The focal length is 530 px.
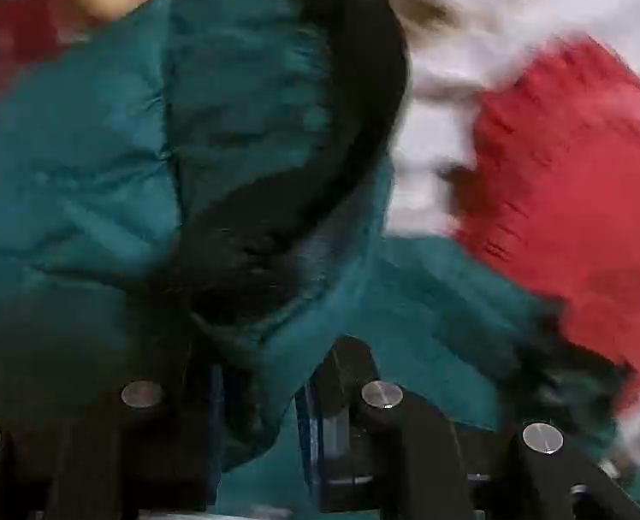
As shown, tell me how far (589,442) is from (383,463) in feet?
1.68

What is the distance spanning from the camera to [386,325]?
1.181 feet

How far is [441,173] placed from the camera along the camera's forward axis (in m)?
0.47

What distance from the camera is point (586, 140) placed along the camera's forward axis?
0.39m

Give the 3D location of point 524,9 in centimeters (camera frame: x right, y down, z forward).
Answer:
(18.3, -20.5, 39.3)

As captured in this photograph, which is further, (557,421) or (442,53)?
(557,421)

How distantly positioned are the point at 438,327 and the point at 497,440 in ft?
1.05

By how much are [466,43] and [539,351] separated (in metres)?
0.26

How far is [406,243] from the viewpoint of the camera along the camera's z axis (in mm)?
368

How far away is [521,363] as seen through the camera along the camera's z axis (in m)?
0.41

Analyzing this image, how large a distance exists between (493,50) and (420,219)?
15.4 centimetres

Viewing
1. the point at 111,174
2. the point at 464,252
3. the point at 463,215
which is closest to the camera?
the point at 111,174

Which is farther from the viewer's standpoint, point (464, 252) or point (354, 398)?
point (464, 252)

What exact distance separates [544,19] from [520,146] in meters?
0.12

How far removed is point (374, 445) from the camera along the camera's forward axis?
0.255ft

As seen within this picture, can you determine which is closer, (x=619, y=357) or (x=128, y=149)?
(x=128, y=149)

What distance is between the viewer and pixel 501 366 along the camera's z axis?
410 millimetres

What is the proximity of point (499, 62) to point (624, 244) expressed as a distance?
19.6cm

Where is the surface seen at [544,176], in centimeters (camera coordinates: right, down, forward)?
(17.6, -5.9, 38.2)

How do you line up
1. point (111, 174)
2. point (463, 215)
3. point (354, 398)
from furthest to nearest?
point (463, 215)
point (111, 174)
point (354, 398)

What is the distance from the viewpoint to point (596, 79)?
39.4 centimetres

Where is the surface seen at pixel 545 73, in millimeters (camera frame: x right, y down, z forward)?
(193, -147, 394)

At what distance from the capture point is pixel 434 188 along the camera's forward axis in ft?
1.52
